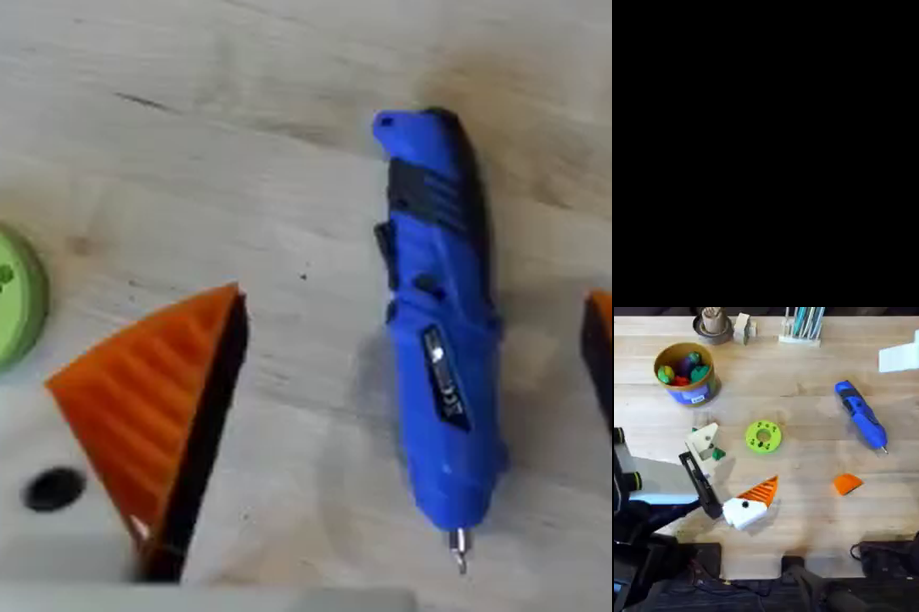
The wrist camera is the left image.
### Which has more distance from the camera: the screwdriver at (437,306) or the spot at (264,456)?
The spot at (264,456)

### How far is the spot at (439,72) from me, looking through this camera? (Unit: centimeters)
40.1 centimeters

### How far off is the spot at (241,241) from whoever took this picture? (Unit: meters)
0.419 meters

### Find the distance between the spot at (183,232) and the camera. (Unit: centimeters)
42.5 centimeters

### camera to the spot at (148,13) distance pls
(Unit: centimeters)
43.4 centimeters

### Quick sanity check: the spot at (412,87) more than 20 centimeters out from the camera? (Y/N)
Y

